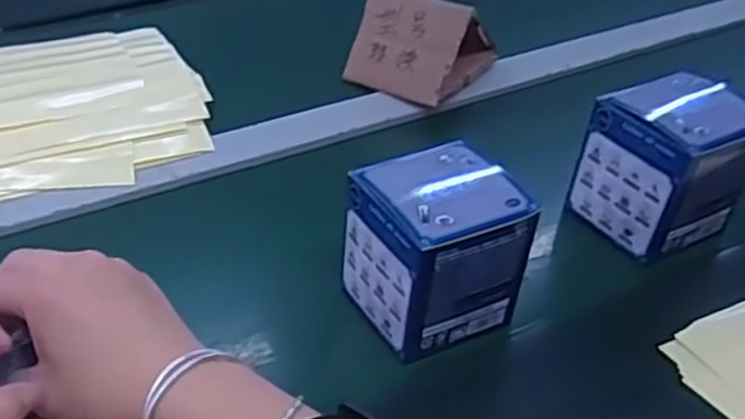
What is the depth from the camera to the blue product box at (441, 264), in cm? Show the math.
Edges: (437, 145), (437, 352)
Real size parallel to the image plane ≈ 12.5 cm
Size in the image = 352 - 145 = 207 px
Focal length ≈ 800 px
Depth = focal length * real size / size in the image = 800 * 12.5 / 207 = 48.3 cm
